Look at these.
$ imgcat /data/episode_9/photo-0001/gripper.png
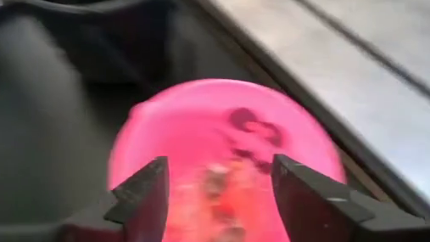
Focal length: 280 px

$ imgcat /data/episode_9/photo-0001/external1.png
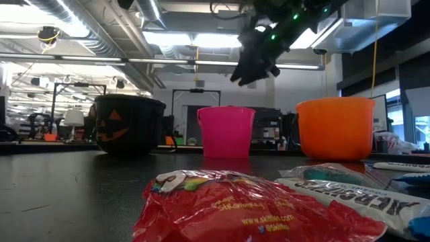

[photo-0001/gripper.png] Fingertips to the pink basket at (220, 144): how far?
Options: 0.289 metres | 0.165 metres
0.165 metres
